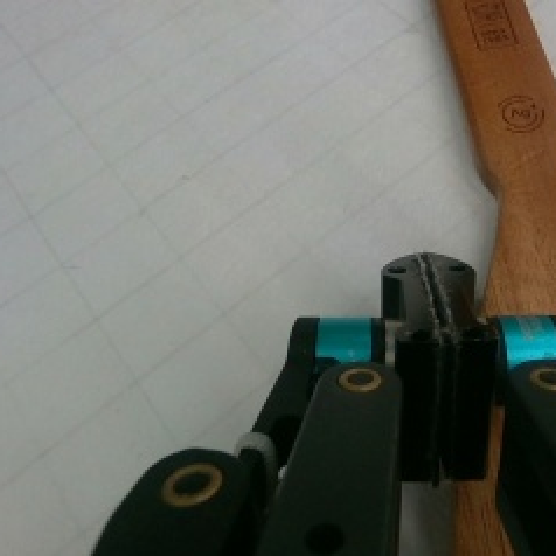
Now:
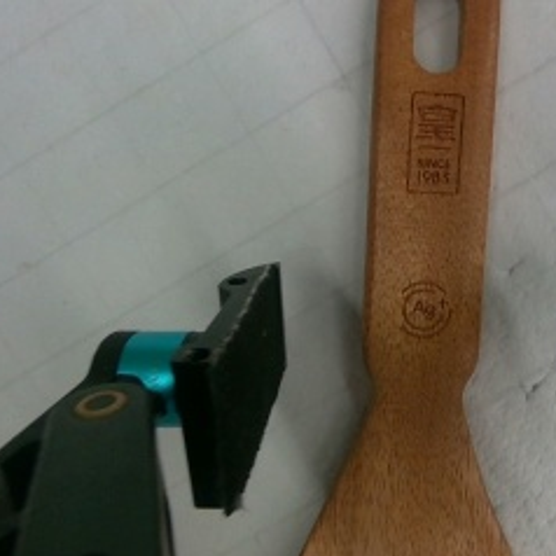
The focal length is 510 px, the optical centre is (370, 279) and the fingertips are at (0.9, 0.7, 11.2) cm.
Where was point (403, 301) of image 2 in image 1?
[501, 112]
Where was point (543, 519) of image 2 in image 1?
out of view
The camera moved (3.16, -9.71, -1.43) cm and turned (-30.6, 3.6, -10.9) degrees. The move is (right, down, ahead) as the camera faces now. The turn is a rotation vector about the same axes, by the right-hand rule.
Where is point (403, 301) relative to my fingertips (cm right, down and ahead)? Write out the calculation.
Match in image 1: (501, 112)
Lens distortion: small
Without the rotation = (501, 112) rotated by (30.6, -3.6, 10.9) degrees = (586, -246)
Disparity in y = -246 - 301 = -547 px
Pixels from centre = -246 - 279 = -525 px
Depth = (focal length · move down - pixels from centre · move ahead) / disparity = (510 · (-9.71) - (-525) · (-1.43)) / (-547) = (-4952.1 - 750.75) / (-547) = -5702.85 / (-547) = 10.4 cm
Right of the camera = (x - centre x) · depth / focal length = (403 - 370) · 10.4 / 510 = 0.7 cm
Down from the camera = (y - centre y) · depth / focal length = (301 - 279) · 10.4 / 510 = 0.4 cm
Offset = (right, down, depth) - fingertips = (0.7, 0.4, 10.4) - (0.9, 0.7, 11.2) = (-0.2, -0.3, -0.8) cm
Between the fingers? yes
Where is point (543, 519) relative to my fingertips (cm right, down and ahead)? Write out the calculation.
Match in image 1: out of view, so can't triangulate
Depth by eye ≈ 11.9 cm
Right of the camera = (x - centre x) · depth / focal length = (543 - 370) · 11.9 / 510 = 4.0 cm
Down from the camera = (y - centre y) · depth / focal length = (519 - 279) · 11.9 / 510 = 5.6 cm
Offset = (right, down, depth) - fingertips = (4.0, 5.6, 11.9) - (0.9, 0.7, 11.2) = (3.1, 4.9, 0.7) cm
Between the fingers? no
